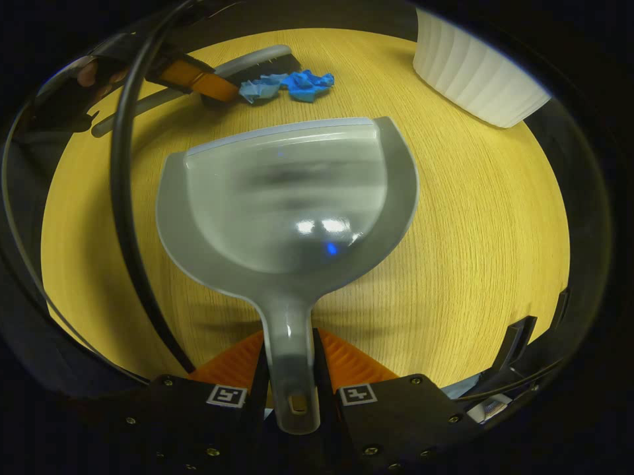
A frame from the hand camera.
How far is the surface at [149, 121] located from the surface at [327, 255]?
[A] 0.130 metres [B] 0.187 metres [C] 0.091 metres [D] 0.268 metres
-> [D] 0.268 metres
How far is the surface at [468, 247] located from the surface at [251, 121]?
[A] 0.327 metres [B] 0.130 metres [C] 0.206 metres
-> [C] 0.206 metres
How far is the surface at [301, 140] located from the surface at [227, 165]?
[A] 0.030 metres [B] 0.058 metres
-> [B] 0.058 metres
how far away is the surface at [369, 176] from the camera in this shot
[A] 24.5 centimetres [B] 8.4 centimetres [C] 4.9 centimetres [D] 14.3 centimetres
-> [D] 14.3 centimetres
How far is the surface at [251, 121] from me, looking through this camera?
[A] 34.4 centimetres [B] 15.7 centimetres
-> [B] 15.7 centimetres
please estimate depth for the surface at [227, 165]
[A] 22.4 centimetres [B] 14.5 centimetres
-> [B] 14.5 centimetres
